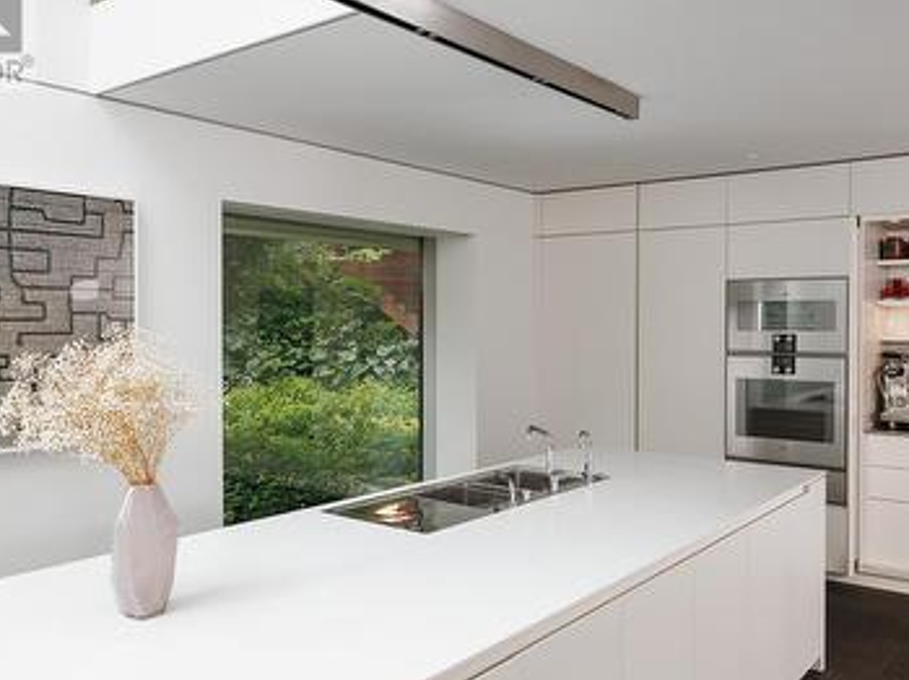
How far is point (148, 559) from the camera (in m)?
1.729
